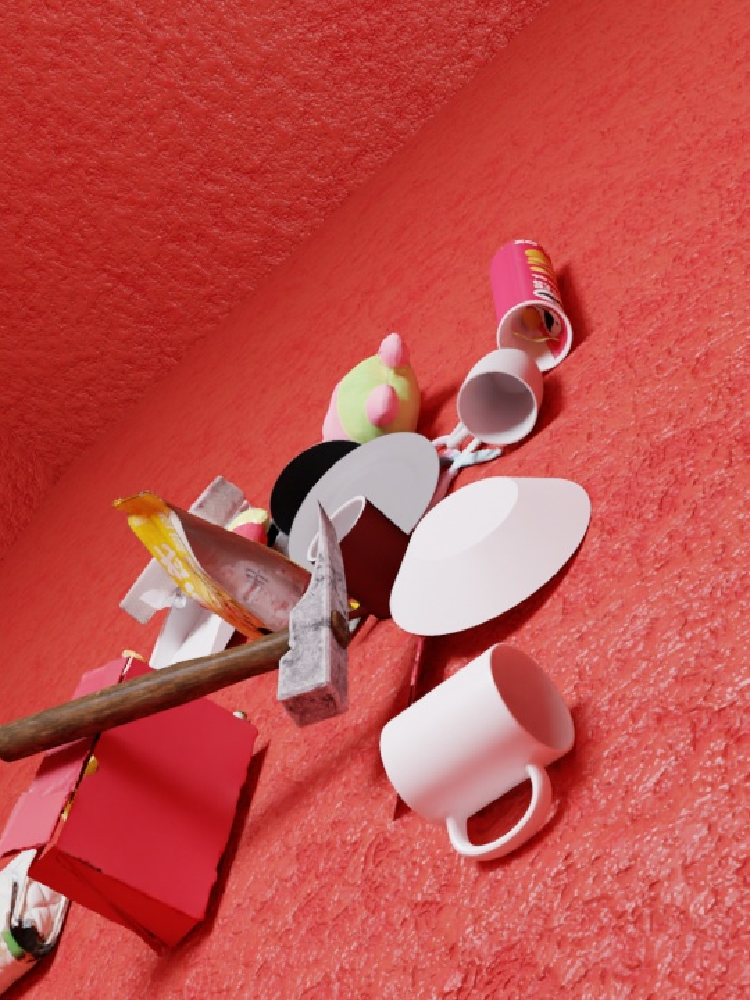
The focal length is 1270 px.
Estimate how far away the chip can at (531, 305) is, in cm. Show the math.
Edge pixels: (529, 240), (541, 371)
Real size parallel to the image plane ≈ 13.2 cm
Size in the image = √((541 - 529)² + (371 - 240)²) = 132 px
Depth = focal length · real size / size in the image = 1270 · 13.2 / 132 = 127.0 cm
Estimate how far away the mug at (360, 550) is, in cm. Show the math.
Edge pixels: (292, 530), (390, 613)
Real size parallel to the image plane ≈ 11.1 cm
Size in the image = √((390 - 292)² + (613 - 530)²) = 128 px
Depth = focal length · real size / size in the image = 1270 · 11.1 / 128 = 110.1 cm
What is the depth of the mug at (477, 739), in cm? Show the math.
Edge pixels: (407, 804), (561, 694)
Real size parallel to the image plane ≈ 11.1 cm
Size in the image = √((561 - 407)² + (804 - 694)²) = 189 px
Depth = focal length · real size / size in the image = 1270 · 11.1 / 189 = 74.6 cm
